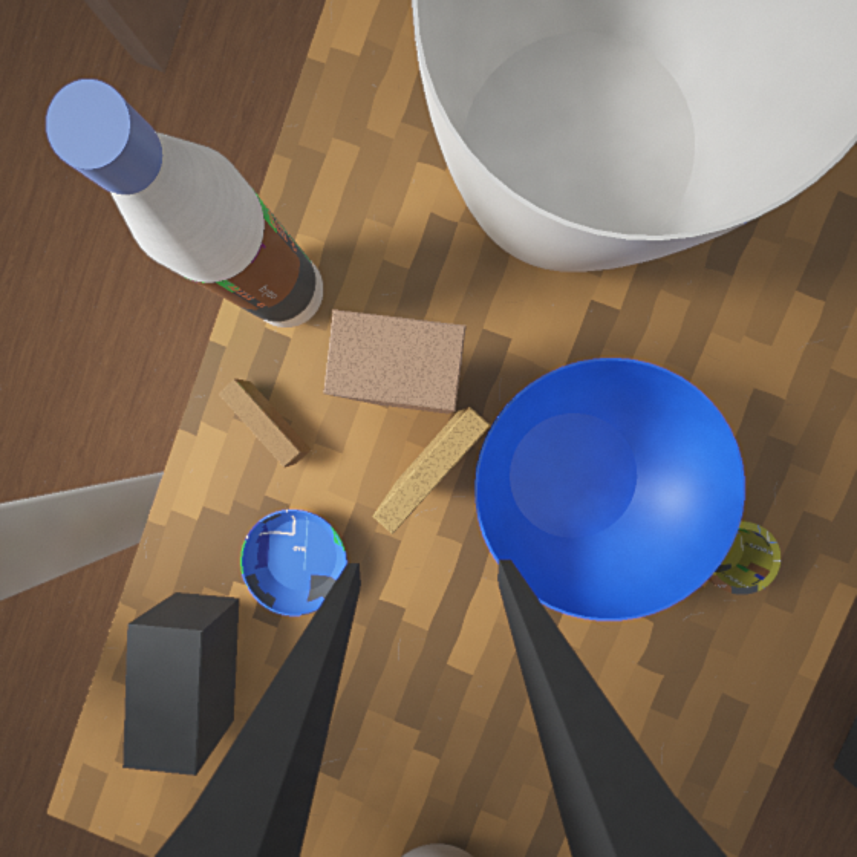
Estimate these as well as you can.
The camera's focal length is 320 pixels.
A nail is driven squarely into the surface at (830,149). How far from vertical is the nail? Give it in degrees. 83°
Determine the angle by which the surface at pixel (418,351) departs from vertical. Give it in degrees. 90°
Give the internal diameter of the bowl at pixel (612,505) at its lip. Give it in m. 0.159m
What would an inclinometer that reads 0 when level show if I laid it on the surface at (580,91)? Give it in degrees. 0°
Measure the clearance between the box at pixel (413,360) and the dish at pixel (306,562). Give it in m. 0.094m
